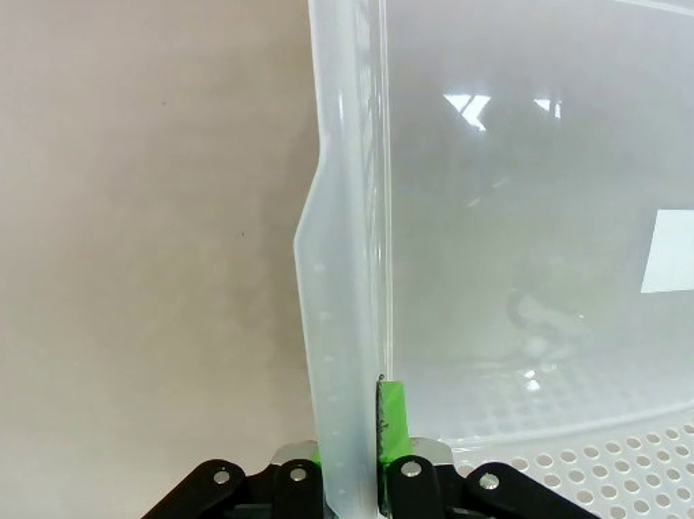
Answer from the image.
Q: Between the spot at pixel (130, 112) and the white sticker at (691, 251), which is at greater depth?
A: the white sticker at (691, 251)
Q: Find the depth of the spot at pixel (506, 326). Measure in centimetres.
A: 19.0 centimetres
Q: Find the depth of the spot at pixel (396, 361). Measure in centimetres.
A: 19.9 centimetres
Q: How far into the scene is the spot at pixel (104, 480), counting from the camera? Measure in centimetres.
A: 23.7 centimetres
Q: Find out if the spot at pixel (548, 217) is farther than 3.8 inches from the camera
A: yes
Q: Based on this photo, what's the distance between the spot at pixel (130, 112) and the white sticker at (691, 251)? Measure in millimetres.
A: 232 millimetres
